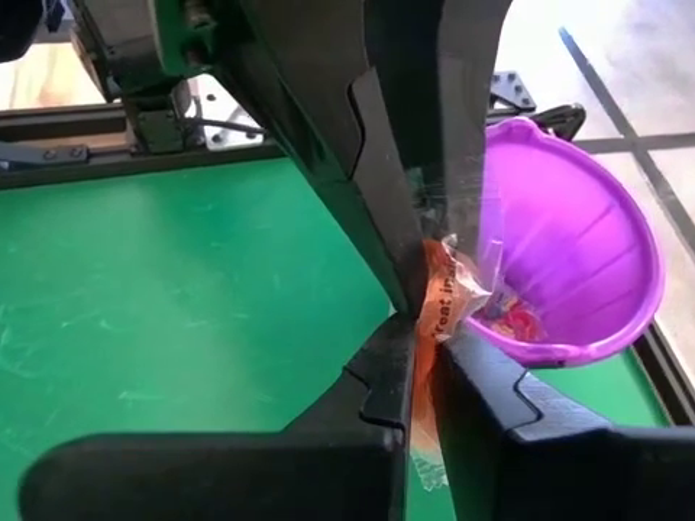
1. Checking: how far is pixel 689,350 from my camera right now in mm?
1310 mm
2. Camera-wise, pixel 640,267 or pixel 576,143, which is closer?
Pixel 640,267
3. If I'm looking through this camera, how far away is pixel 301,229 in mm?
424 mm
